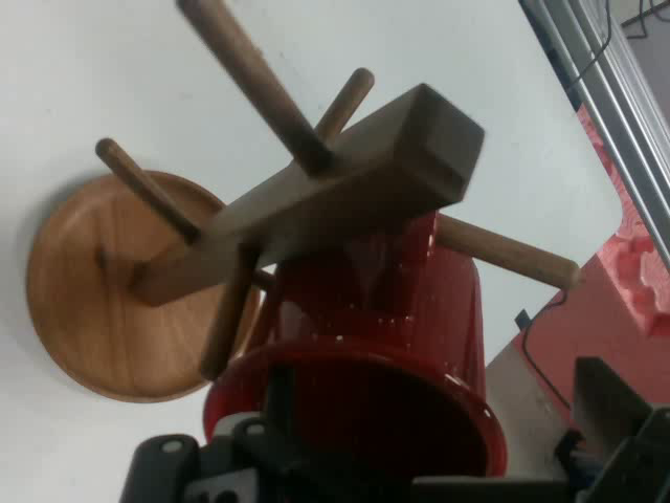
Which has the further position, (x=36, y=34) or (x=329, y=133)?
(x=36, y=34)

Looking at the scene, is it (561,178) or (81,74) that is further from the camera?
(561,178)

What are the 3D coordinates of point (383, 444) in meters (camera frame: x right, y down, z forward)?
(0.019, 0.077, 0.252)

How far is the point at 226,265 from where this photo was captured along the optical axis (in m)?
0.277

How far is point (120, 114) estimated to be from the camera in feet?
1.427

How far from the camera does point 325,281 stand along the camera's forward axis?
217 mm

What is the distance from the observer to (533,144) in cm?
64.1

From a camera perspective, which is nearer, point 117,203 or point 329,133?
point 329,133

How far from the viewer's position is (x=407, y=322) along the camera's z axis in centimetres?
20.3

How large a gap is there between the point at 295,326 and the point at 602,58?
75.7 cm

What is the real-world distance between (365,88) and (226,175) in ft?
0.803

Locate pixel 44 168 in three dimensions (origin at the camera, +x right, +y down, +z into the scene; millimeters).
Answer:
(-184, -53, 404)

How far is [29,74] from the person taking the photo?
0.409m

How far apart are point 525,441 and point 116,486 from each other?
1.079 m

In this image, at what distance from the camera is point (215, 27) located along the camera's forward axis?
0.454 ft

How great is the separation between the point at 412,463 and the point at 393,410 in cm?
2.2

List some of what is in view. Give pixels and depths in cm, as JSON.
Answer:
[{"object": "peg", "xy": [509, 255], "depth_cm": 19.0}, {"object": "wooden mug tree", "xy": [345, 189], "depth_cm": 16.7}, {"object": "red mug", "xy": [407, 303], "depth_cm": 20.4}]

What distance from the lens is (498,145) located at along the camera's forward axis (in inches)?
24.27
